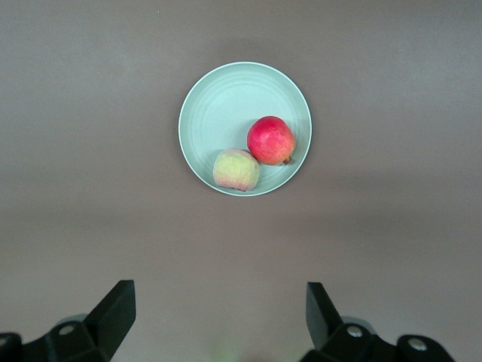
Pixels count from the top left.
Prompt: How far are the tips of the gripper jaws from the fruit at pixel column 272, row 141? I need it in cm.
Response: 31.6

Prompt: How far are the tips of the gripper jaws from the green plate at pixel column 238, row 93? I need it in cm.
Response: 39.5

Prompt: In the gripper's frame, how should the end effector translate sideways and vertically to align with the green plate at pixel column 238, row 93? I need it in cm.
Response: 0.6 right and 17.1 up

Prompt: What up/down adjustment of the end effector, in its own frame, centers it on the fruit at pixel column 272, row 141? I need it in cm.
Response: 8.9 up

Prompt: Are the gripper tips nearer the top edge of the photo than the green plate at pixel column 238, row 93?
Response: no

